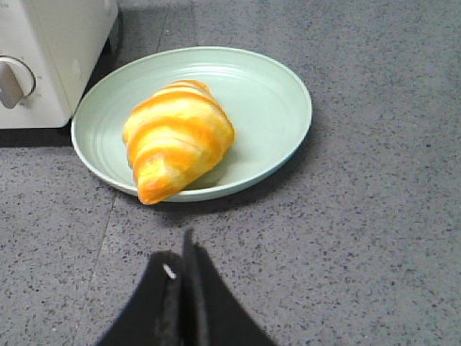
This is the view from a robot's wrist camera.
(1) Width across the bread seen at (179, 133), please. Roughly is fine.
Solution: about 3 inches
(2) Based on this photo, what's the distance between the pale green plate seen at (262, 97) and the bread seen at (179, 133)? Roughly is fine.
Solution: about 5 inches
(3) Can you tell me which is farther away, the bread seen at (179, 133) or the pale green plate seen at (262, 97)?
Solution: the pale green plate
